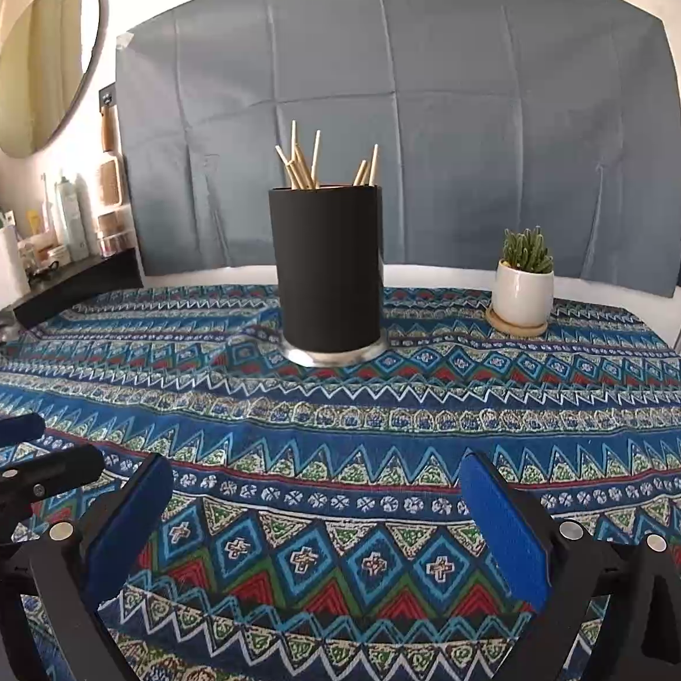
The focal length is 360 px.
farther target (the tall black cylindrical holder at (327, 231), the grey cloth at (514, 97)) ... the grey cloth
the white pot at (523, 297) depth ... 13.8 inches
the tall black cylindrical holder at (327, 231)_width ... 3.9 inches
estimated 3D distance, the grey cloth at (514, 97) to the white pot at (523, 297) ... 14.6 inches
